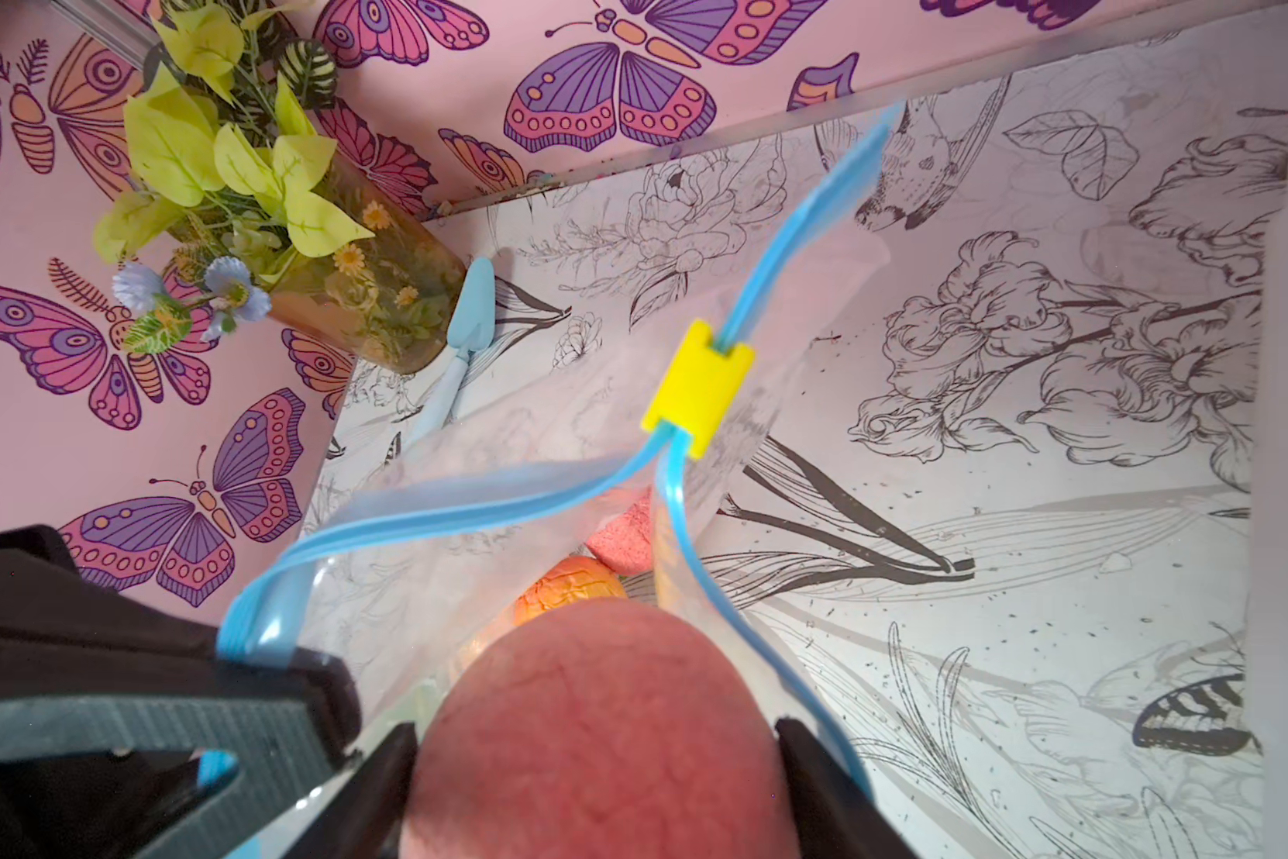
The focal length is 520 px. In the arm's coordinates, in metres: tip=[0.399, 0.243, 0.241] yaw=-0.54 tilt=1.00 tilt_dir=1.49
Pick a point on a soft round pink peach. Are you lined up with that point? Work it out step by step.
Soft round pink peach: at (601, 805)
Going straight down, the gripper lands at: (599, 754)
Gap right in the picture ≈ 0.019 m
Gap up in the picture ≈ -0.002 m
Picture right, in the arm's axes = (cos(yaw), sin(yaw)) = (cos(-0.54), sin(-0.54)) = (0.858, -0.514)
Picture up, in the arm's axes = (-sin(yaw), cos(yaw)) = (0.514, 0.858)
Move = gap right × picture right + gap up × picture up = 0.019 × (0.858, -0.514) + (-0.002) × (0.514, 0.858) = (0.015, -0.011) m
New position = tip + move = (0.399, 0.243) + (0.015, -0.011) = (0.414, 0.232) m
Length of the move = √(0.015² + (-0.011)²) = 0.019 m
Lined up (within 0.02 m)? 0.019 < 0.02, so yes
